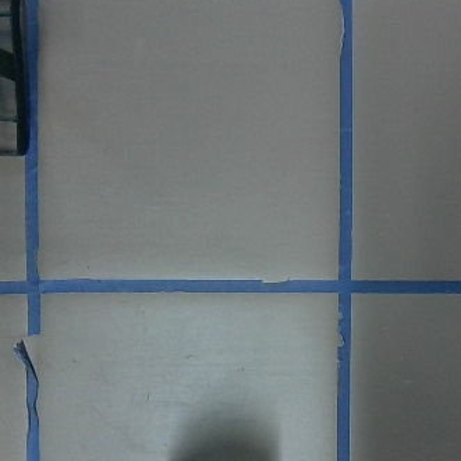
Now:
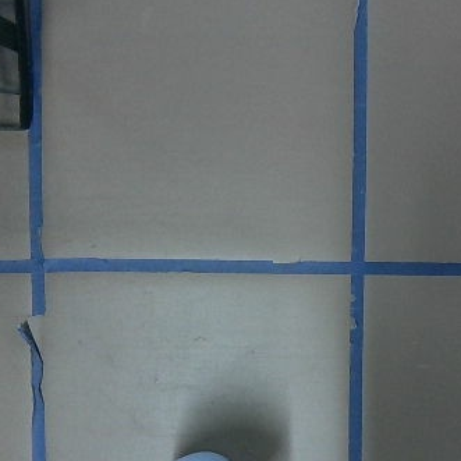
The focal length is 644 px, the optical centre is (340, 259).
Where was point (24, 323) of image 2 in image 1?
[20, 343]
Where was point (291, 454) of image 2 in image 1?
out of view
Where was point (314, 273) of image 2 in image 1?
[302, 292]
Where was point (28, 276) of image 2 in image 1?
[24, 297]
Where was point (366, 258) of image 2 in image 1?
[353, 276]
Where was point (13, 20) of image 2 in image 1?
[10, 50]
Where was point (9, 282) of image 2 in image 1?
[6, 302]
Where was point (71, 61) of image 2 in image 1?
[67, 89]
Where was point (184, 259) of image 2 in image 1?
[176, 279]
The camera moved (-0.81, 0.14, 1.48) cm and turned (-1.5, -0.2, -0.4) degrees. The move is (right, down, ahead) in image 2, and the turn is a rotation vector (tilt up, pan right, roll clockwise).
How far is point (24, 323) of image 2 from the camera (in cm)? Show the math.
Match in image 1: (20, 343)
Lens distortion: small
Corrected for the turn = (20, 343) rotated by (1.5, 0.2, 0.4) degrees = (23, 324)
Disparity in x = 23 − 24 = -1 px, too small to triangulate
Estimated depth ≈ 49.0 cm
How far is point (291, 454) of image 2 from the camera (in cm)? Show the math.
Match in image 1: out of view, so can't triangulate
Estimated depth ≈ 49.6 cm
